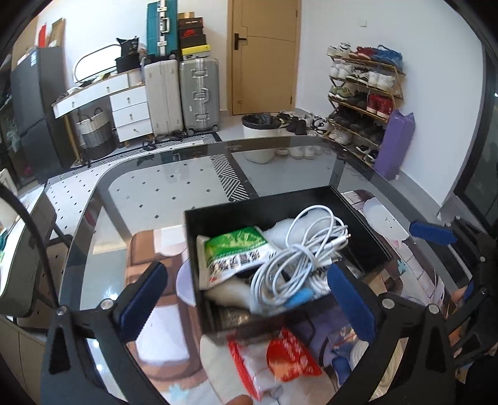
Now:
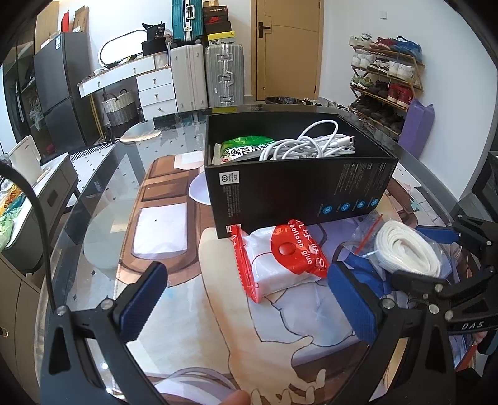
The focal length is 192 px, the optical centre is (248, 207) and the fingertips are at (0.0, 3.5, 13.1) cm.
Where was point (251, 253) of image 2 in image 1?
[251, 369]
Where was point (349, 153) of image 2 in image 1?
[343, 247]
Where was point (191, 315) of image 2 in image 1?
out of view
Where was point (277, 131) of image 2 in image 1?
[265, 211]
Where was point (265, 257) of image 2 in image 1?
[263, 374]
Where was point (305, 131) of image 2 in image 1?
[295, 220]
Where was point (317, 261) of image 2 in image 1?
[306, 370]
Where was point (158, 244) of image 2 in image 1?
[162, 353]
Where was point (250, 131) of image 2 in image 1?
[235, 217]
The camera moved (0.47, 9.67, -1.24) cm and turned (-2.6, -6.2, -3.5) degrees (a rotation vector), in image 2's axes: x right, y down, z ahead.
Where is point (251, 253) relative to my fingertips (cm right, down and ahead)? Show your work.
In image 1: (251, 369)
Lens distortion: too large to triangulate
Estimated depth ≈ 13.1 cm
Right of the camera = (x - centre x) * depth / focal length = (251 - 248) * 13.1 / 192 = 0.2 cm
Down from the camera = (y - centre y) * depth / focal length = (253 - 207) * 13.1 / 192 = 3.1 cm
From the fingertips = (right, down, depth) - fingertips = (0.2, 3.1, 13.1) - (0.0, 3.5, 13.1) = (0.2, -0.4, 0.0) cm
Between the fingers? yes
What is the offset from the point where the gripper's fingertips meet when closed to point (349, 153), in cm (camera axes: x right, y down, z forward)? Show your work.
In image 1: (343, 247)
Lens distortion: too large to triangulate
Estimated depth ≈ 17.6 cm
Right of the camera ≈ 10.7 cm
Down from the camera ≈ -5.7 cm
From the fingertips = (right, down, depth) - fingertips = (10.7, -5.7, 17.6) - (0.0, 3.5, 13.1) = (10.7, -9.2, 4.5) cm
Between the fingers? no
